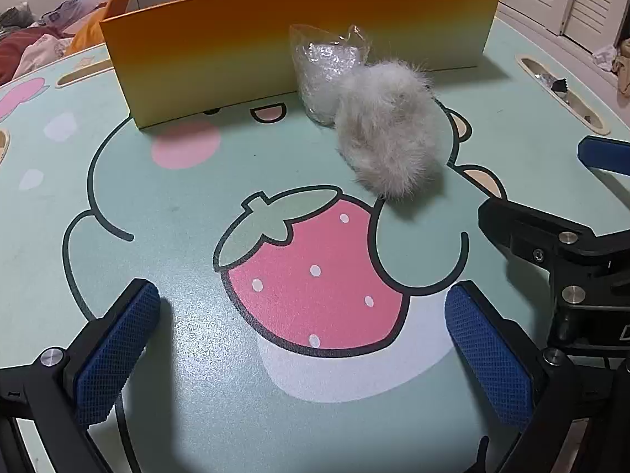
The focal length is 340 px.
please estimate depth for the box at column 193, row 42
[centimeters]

14 cm, roughly.

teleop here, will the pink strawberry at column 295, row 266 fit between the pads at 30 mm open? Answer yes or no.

no

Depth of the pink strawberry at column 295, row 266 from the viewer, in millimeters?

123 mm from the camera.

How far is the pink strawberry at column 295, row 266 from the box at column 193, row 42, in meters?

0.11 m

